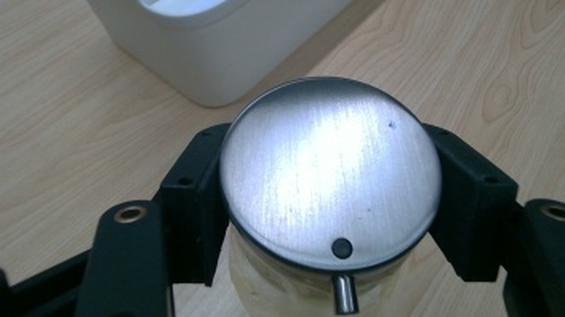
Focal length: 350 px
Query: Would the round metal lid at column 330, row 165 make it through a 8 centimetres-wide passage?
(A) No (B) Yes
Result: B
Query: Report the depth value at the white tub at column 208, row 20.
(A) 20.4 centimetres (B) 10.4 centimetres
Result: A
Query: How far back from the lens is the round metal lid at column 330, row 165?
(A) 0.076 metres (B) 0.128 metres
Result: A
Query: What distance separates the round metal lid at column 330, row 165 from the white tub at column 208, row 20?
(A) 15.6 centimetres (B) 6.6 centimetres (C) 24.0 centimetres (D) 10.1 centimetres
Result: A
